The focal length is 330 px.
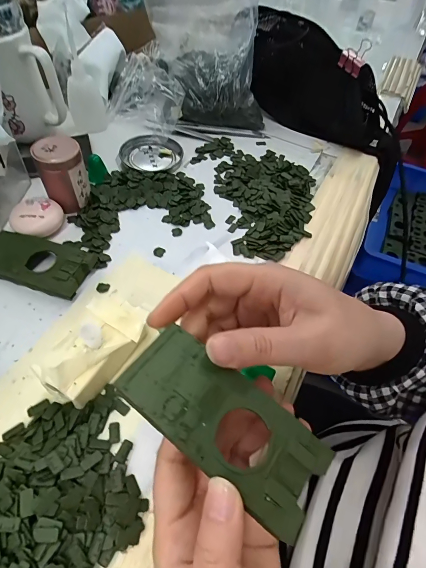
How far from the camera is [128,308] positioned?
256mm

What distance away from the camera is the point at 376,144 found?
0.468 meters

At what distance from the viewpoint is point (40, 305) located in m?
0.289

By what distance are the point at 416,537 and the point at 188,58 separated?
540 millimetres

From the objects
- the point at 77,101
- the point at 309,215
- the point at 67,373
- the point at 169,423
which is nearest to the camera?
the point at 169,423

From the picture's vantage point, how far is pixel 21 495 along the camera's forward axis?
192 mm

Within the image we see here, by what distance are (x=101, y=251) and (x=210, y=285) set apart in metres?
0.179

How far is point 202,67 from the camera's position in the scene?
0.443 metres

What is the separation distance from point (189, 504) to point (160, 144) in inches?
16.22

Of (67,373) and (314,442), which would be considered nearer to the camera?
(314,442)

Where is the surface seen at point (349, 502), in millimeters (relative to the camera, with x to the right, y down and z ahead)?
(105, 169, 253)

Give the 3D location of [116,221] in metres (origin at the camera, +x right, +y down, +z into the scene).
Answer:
(-0.103, -0.067, 0.353)

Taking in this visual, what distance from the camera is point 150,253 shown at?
0.333m

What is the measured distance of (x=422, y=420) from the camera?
0.747 feet

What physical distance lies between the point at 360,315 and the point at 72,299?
23.3 cm

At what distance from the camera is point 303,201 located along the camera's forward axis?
386 mm

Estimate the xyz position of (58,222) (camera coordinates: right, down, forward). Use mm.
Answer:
(-155, -62, 331)

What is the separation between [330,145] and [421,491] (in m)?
0.432

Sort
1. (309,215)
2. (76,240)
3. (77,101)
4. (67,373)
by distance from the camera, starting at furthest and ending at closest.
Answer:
(77,101)
(309,215)
(76,240)
(67,373)

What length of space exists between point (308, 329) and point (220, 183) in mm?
280

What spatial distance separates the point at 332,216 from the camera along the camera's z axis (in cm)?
37.2

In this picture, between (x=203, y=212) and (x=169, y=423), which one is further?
(x=203, y=212)

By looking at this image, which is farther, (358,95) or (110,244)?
(358,95)
